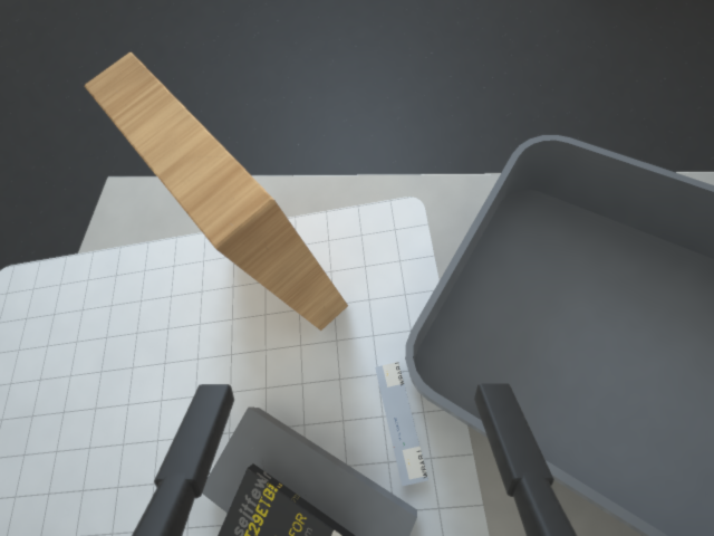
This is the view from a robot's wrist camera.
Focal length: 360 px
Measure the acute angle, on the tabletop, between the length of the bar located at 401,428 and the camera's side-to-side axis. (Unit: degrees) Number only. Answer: 78
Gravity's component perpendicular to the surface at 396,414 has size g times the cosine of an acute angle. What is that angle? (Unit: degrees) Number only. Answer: 0
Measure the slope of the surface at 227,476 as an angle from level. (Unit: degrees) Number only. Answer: 0
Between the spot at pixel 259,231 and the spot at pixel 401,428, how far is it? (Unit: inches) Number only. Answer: 7
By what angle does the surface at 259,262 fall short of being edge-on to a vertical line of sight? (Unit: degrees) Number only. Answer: 0
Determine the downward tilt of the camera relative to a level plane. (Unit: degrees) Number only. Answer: 67
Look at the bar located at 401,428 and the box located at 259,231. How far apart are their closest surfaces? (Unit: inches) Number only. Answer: 2
